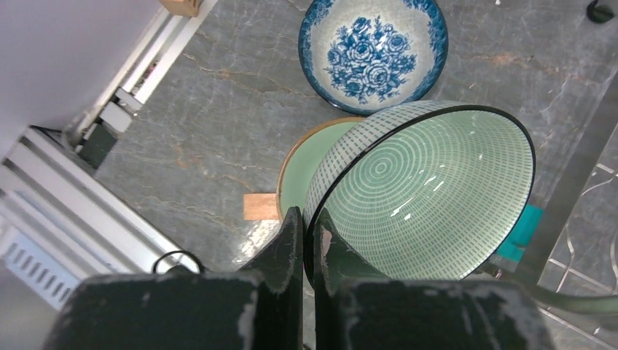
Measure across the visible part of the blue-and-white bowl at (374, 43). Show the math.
Physical span ≈ 11.6 cm
Opposite edges: (299, 57), (445, 57)
Span in pixels = 445 − 299 = 146 px
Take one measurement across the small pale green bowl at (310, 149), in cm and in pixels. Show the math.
Physical span ≈ 8.3 cm
Opposite edges: (277, 207), (338, 119)
Span in pixels = √((338 − 277)² + (207 − 119)²) = 107 px
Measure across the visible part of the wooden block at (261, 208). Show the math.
Physical span ≈ 2.3 cm
Opposite edges: (261, 194), (261, 219)
Span in pixels = 219 − 194 = 25 px
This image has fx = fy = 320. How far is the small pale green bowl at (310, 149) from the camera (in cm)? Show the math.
Depth = focal length × physical span ÷ span in pixels = 320 × 8.3 ÷ 107 = 24.8 cm
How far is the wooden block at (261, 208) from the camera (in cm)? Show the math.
Depth = focal length × physical span ÷ span in pixels = 320 × 2.3 ÷ 25 = 29.4 cm
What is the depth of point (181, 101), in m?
0.320
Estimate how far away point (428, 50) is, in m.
0.264
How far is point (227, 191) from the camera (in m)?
0.313
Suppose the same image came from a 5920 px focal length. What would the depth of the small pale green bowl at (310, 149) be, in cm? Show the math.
Depth = focal length × physical span ÷ span in pixels = 5920 × 8.3 ÷ 107 = 459.2 cm
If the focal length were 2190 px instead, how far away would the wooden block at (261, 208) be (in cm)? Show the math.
Depth = focal length × physical span ÷ span in pixels = 2190 × 2.3 ÷ 25 = 201.5 cm
